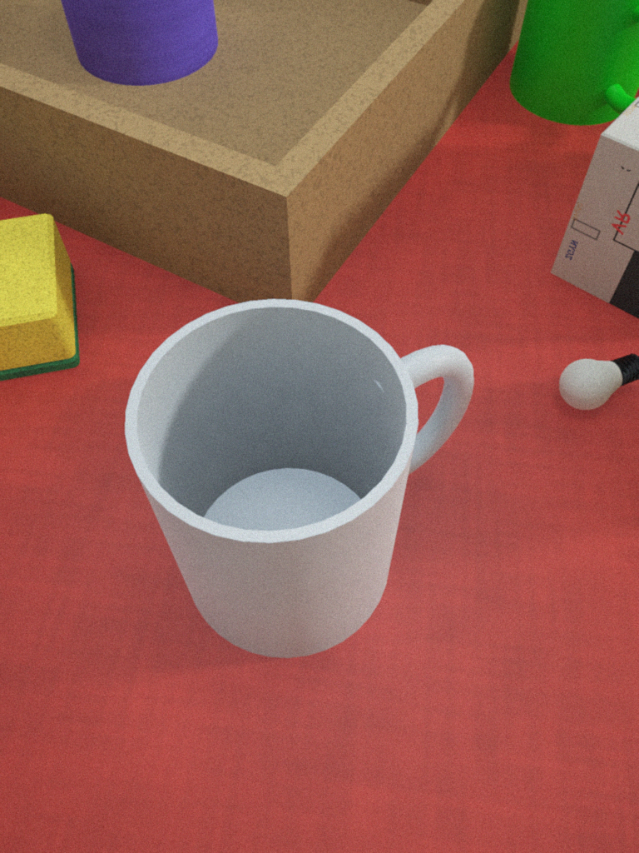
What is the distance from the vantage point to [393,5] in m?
0.487

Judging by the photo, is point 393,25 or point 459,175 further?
point 393,25

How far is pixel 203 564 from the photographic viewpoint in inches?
7.63

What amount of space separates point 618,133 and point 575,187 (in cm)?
10.3

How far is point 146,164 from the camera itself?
30.2 centimetres

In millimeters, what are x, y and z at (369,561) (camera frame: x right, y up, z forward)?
(15, -39, 208)

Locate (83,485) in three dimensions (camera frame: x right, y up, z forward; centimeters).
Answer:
(-9.6, -2.4, 29.1)

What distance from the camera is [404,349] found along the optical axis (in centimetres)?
32.8

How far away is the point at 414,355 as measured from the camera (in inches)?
8.51

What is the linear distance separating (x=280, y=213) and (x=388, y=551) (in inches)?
5.52

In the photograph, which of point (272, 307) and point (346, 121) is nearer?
point (272, 307)

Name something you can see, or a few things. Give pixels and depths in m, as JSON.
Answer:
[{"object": "mug", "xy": [284, 460], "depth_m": 0.285}]

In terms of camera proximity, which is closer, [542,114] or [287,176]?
[287,176]

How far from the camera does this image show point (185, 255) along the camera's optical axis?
338mm

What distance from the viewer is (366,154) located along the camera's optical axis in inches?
12.79

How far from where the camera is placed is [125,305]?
1.129ft

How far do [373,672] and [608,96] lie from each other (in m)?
0.340

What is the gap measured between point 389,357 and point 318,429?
0.069 metres
